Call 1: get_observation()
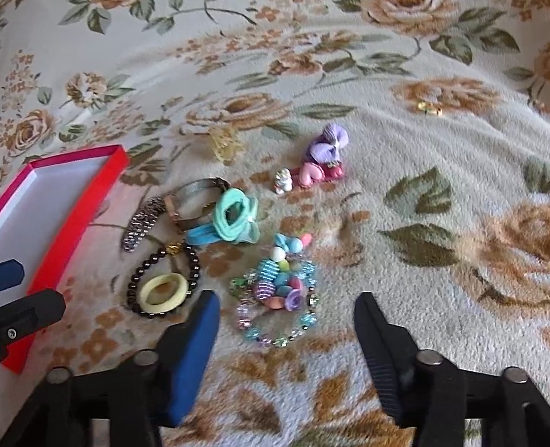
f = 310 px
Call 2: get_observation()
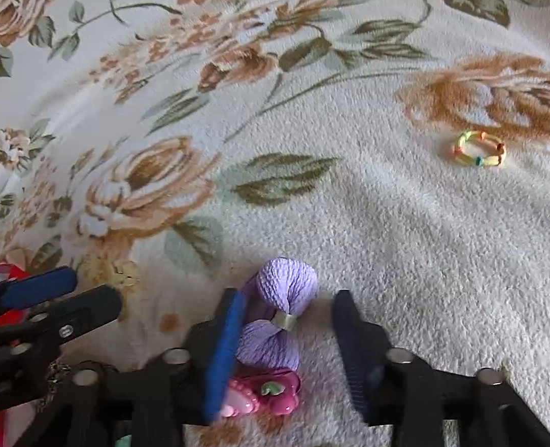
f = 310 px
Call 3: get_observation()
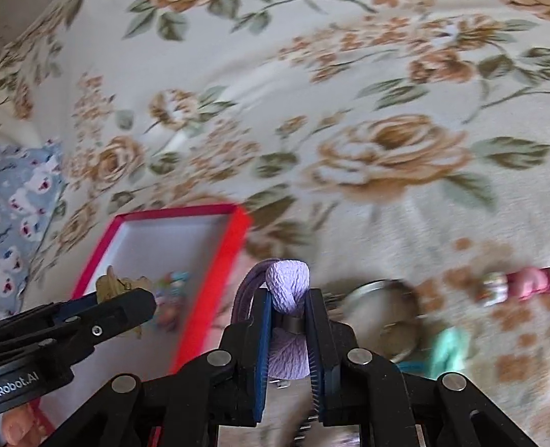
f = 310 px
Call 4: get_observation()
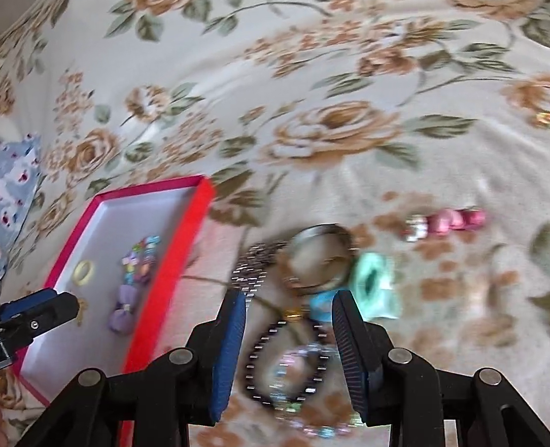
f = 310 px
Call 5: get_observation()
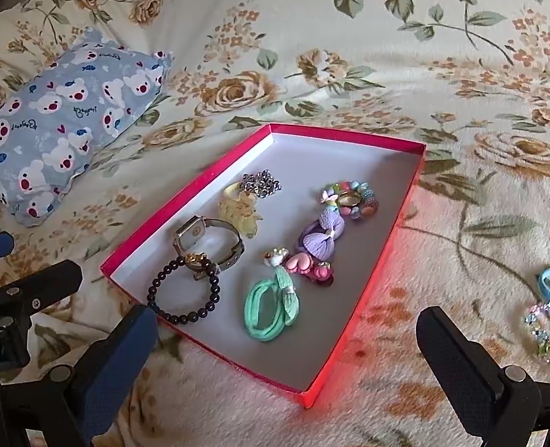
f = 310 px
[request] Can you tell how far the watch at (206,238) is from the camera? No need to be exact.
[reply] The watch at (206,238) sits about 297 mm away.
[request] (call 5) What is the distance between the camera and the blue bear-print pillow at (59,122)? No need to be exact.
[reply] The depth is 499 mm.
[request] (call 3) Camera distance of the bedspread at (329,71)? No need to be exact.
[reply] 403 mm from the camera.
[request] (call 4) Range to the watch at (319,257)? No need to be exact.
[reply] Roughly 236 mm.
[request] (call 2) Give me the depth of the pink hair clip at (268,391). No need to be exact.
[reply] Looks like 105 mm.
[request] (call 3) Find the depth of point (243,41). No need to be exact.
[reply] It's roughly 437 mm from the lens.
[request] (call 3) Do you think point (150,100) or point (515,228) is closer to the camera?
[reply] It's point (515,228).
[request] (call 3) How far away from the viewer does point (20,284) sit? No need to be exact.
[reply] Looks like 537 mm.
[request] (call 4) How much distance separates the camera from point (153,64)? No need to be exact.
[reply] The depth is 508 mm.
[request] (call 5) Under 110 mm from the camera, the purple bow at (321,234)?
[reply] no
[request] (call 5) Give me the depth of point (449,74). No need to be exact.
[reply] Somewhere near 465 mm.
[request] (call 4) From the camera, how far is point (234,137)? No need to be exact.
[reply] Somewhere near 404 mm.
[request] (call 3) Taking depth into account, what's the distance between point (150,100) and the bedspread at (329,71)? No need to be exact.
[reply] approx 326 mm
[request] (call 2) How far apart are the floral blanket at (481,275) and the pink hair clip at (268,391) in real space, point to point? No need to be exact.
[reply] I get 96 mm.
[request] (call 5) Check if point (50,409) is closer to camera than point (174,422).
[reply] yes
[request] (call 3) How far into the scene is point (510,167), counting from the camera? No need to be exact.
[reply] It's about 189 mm away.
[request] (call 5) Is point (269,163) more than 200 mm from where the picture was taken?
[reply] yes
